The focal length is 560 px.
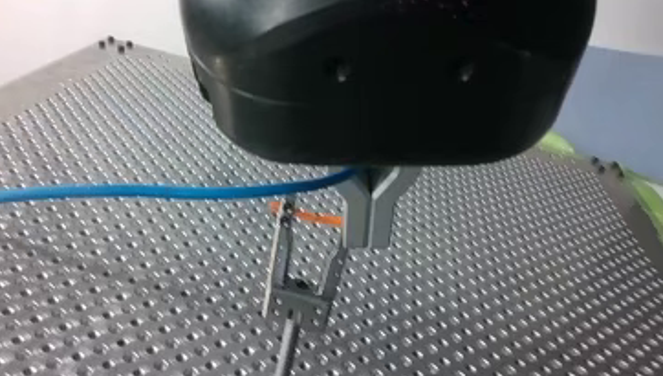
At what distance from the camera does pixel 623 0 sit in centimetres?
116.5

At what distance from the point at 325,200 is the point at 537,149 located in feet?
1.403

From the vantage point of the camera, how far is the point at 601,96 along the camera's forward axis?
1.096 m

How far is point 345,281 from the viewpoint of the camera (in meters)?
0.468

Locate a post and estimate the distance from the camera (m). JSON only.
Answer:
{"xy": [284, 360], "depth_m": 0.284}

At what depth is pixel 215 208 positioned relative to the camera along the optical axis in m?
0.524

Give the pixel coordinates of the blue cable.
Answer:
(112,191)

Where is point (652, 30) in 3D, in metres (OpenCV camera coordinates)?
(0.691, -0.339, 1.219)

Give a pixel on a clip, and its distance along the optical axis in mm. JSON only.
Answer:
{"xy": [297, 288], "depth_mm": 257}

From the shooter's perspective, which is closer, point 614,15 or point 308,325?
point 308,325

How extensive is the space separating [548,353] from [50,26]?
1.040m

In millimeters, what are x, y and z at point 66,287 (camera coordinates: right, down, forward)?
(-190, 71, 398)

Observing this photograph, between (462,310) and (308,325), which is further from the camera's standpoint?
(462,310)

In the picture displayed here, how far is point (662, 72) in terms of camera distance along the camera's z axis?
46.31 inches

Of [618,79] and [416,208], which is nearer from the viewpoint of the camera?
[416,208]

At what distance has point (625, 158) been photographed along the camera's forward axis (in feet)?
3.302

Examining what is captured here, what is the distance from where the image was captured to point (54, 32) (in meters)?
1.072

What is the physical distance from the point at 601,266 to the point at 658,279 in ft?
0.199

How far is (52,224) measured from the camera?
1.486ft

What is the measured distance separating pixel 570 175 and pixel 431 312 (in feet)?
1.419
